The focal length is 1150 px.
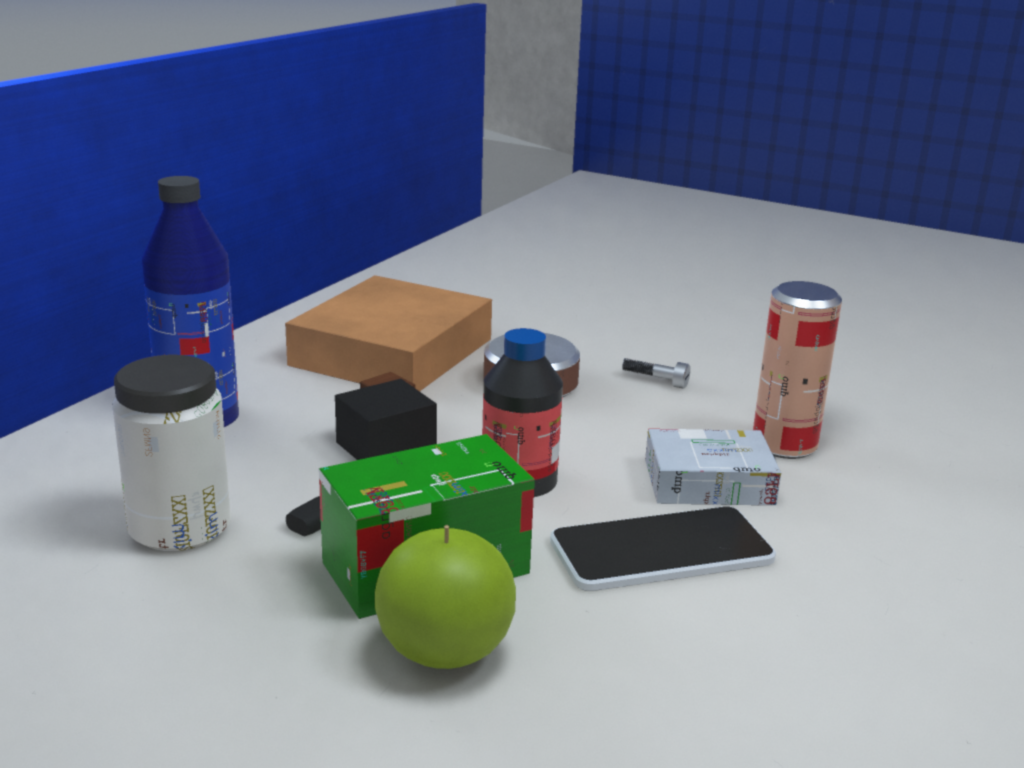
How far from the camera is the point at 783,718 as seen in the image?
63.9cm

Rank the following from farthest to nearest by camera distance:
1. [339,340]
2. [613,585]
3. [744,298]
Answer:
1. [744,298]
2. [339,340]
3. [613,585]

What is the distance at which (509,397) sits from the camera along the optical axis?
81.6 cm

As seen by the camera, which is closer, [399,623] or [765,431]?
[399,623]

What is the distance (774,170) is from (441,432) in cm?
85.3

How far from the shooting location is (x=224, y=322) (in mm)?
905

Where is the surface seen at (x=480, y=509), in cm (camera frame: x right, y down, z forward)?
(-2.0, 7.8, 71.8)

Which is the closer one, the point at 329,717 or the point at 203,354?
the point at 329,717

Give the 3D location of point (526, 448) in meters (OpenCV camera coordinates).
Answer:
(0.010, 0.046, 0.831)

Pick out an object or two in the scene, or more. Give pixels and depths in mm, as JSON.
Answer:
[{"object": "box", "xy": [389, 332], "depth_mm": 1019}]

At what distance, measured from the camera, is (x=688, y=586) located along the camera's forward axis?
75.3 centimetres

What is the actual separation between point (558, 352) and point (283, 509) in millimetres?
301

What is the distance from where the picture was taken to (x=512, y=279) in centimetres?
128.6

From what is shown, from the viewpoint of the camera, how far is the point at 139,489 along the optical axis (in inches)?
29.38

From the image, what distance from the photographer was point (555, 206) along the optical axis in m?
1.561

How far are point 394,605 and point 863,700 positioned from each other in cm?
27.1

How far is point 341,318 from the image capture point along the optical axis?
41.15 inches

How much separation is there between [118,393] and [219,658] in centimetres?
18.3
